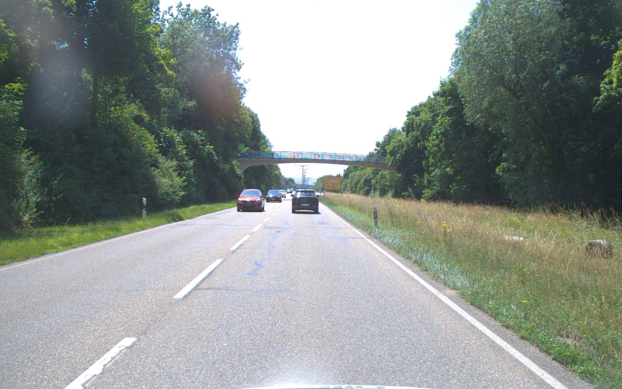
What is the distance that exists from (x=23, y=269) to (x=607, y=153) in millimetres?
31799

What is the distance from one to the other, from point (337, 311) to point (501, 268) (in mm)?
5092

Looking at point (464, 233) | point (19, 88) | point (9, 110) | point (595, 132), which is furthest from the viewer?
point (595, 132)

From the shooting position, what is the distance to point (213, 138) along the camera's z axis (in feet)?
177

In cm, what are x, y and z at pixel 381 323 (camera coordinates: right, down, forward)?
(76, 147, 608)

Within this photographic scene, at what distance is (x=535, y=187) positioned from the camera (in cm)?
3097

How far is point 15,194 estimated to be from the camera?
19.6 m

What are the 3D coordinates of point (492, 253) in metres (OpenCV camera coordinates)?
(3.72, 1.24, 11.03)

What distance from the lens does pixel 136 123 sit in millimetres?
38794

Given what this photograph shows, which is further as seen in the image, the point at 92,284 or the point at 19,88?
the point at 19,88

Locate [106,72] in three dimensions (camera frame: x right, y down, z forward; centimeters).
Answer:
(-1079, -580, 2687)

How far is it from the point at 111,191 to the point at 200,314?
23.2 m

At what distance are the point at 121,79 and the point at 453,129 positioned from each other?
28263 millimetres

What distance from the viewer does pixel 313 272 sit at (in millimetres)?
9606

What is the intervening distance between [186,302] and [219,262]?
3665 mm

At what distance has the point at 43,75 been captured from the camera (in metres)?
27.1

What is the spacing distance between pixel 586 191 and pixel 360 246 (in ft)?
74.9

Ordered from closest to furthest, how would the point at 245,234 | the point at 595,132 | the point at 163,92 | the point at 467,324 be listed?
the point at 467,324, the point at 245,234, the point at 595,132, the point at 163,92

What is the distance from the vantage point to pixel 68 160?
23586 millimetres

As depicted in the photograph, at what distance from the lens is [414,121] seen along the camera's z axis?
2933 inches

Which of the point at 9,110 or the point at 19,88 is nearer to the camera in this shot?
the point at 9,110

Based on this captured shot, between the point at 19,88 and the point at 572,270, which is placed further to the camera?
the point at 19,88

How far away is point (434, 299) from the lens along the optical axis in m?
7.48
